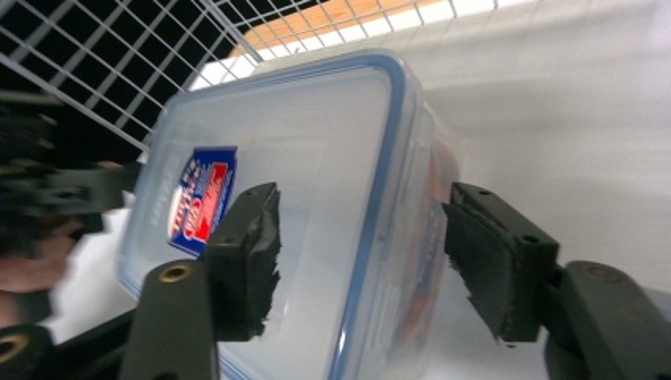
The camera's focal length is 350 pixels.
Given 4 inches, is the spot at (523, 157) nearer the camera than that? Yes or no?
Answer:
no
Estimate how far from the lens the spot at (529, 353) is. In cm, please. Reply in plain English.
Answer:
Along the camera's viewing axis, the spot at (529, 353) is 12.8 centimetres out.
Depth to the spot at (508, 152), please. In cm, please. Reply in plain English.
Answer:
The range from the camera to the spot at (508, 152) is 16.5 centimetres.
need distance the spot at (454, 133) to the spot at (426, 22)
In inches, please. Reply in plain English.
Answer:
The 3D distance between the spot at (454, 133) and the spot at (426, 22) comes to 4.4 inches.
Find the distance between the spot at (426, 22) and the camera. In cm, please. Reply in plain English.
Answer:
The spot at (426, 22) sits 25.4 centimetres from the camera.
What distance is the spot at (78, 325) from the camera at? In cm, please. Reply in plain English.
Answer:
In camera coordinates, the spot at (78, 325) has a depth of 32.6 centimetres.
